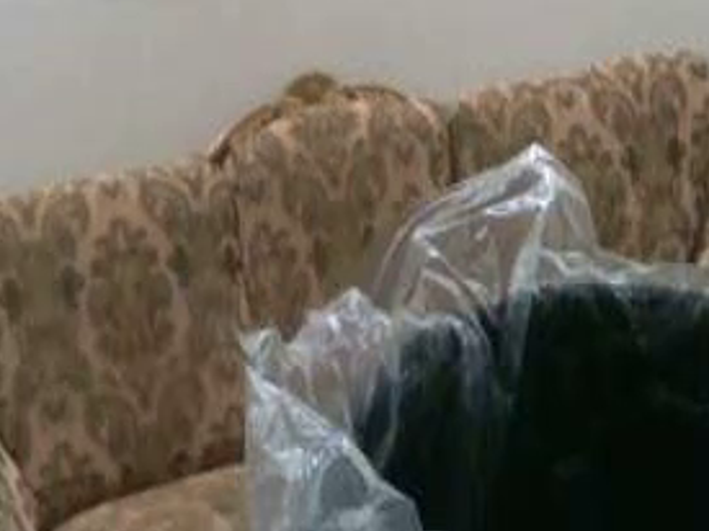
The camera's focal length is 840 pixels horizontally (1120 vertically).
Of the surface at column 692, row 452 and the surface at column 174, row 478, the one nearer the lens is the surface at column 692, row 452.
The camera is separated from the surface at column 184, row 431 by 1.75 m.
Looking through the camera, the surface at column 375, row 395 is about 0.28 m away.
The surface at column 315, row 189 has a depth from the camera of 1.91 m.
